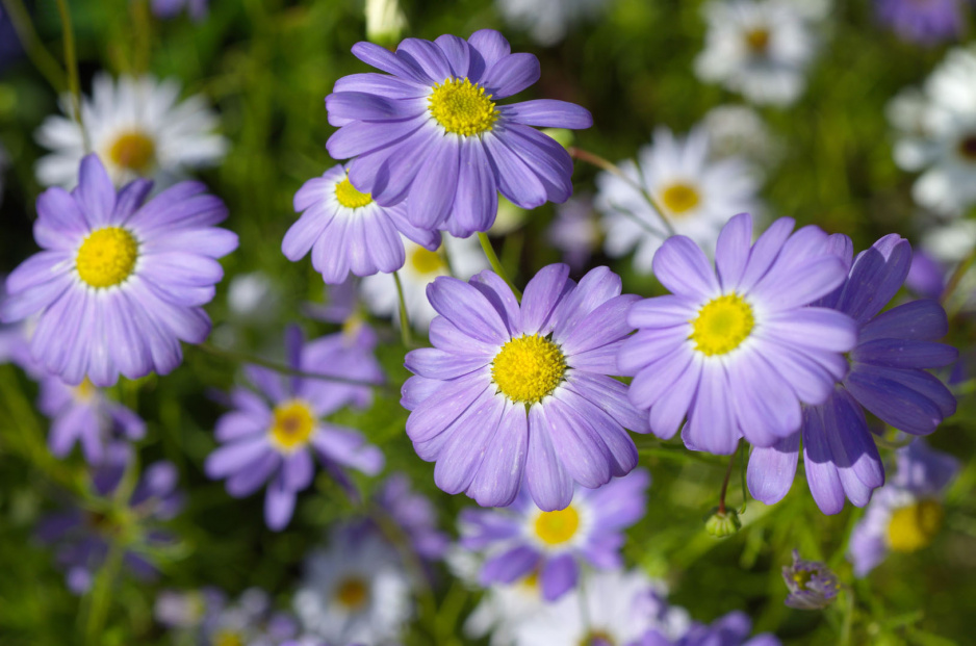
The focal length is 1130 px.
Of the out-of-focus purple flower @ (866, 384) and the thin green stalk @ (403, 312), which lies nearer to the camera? out-of-focus purple flower
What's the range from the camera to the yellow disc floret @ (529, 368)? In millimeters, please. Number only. 109
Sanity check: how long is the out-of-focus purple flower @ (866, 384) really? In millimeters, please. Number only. 25
